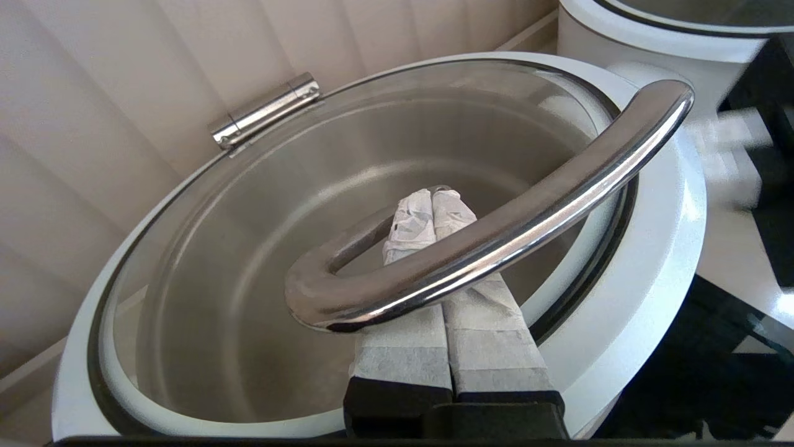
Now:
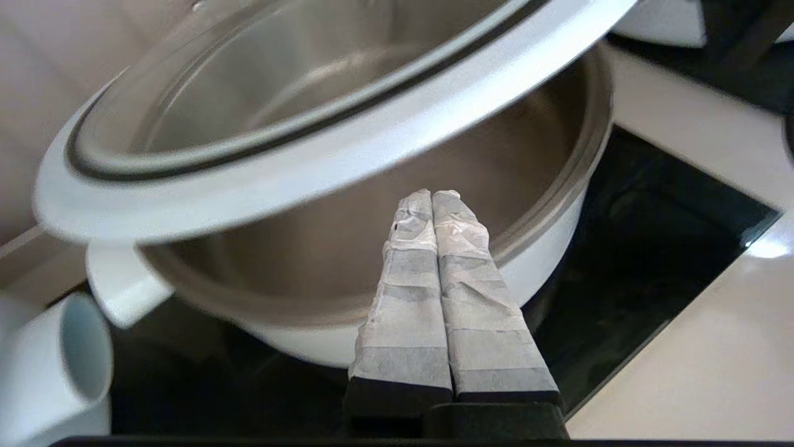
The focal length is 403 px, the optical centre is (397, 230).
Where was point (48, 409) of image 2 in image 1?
out of view
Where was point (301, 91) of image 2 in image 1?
[314, 209]
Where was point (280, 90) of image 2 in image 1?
[293, 210]
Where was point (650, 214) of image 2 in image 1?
[687, 348]
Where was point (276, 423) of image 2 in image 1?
out of view
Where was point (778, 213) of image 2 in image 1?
out of view
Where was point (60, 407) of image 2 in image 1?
out of view
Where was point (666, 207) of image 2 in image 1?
[704, 340]
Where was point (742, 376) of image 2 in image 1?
out of view
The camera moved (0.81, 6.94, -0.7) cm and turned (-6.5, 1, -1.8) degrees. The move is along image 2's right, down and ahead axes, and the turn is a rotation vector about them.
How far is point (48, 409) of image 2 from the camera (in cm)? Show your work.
In image 1: out of view, so can't triangulate
Estimated depth ≈ 21.6 cm
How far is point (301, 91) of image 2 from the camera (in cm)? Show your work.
In image 1: (314, 209)
Lens distortion: small
With the camera's turn undone = (314, 209) rotated by (6.5, -1, 1.8) degrees = (307, 160)
Disparity in y = 160 − 91 = 69 px
Pixels from centre = 160 − 230 = -70 px
Depth = (focal length × move down − pixels from centre × move ahead) / disparity = (403 × 6.94 − (-70) × (-0.7)) / 69 = (2796.82 − 49) / 69 = 2747.82 / 69 = 39.8 cm
